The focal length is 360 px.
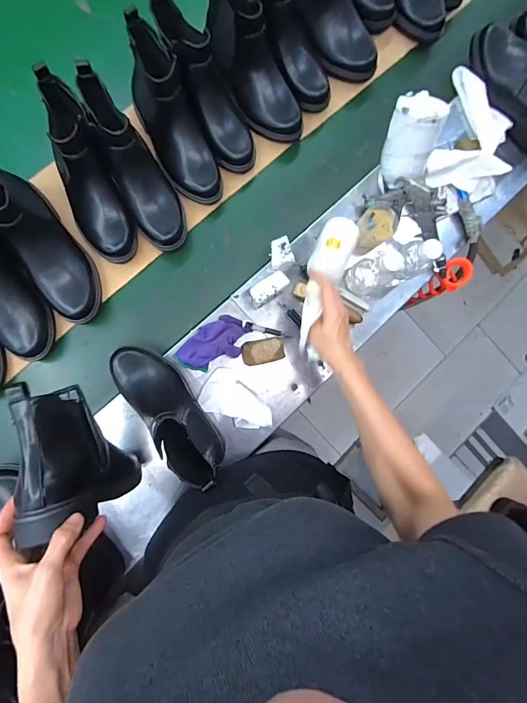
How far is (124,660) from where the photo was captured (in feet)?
0.773

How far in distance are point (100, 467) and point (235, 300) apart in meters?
0.350

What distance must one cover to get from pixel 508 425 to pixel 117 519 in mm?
1622

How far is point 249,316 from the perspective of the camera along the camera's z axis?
2.142 feet

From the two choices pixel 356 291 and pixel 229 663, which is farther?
pixel 356 291

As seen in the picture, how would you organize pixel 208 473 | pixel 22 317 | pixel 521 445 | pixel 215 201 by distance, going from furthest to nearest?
pixel 521 445
pixel 215 201
pixel 22 317
pixel 208 473

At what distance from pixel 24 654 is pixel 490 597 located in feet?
1.196

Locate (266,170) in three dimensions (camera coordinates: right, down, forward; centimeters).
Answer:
(0.5, -36.2, 72.5)

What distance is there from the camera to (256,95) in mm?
674

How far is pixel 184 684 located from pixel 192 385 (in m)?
0.451

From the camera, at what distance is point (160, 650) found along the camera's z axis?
232 millimetres

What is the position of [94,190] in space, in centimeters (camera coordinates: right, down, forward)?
(-27.8, -26.5, 59.8)

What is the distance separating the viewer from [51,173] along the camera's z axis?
645 millimetres

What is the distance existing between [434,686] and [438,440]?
1551 mm

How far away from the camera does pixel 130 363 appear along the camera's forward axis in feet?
1.927

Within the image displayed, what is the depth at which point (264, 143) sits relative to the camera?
2.386 feet

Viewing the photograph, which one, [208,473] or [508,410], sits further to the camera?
[508,410]

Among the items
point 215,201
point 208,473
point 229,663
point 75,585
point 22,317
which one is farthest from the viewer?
point 215,201

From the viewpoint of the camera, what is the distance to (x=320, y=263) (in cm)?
55.9

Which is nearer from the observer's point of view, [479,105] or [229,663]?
[229,663]

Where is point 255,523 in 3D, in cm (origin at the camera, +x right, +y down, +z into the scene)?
(-0.6, 13.7, 28.9)

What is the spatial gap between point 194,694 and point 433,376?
1.590m

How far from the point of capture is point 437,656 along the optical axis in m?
0.173
